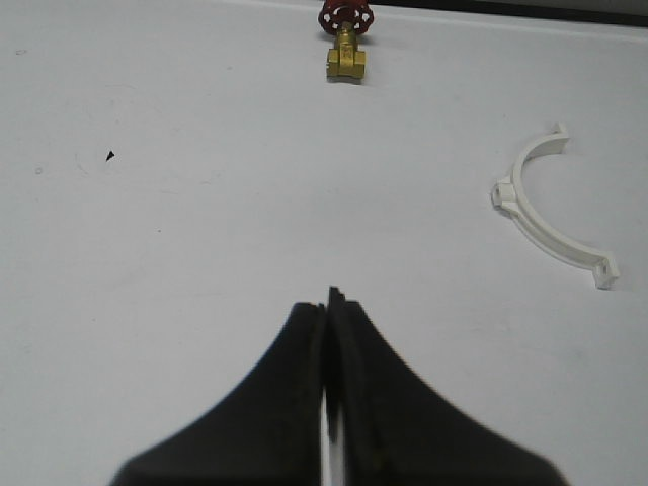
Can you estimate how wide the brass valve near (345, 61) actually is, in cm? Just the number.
3.1

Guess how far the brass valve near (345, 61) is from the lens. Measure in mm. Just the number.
449

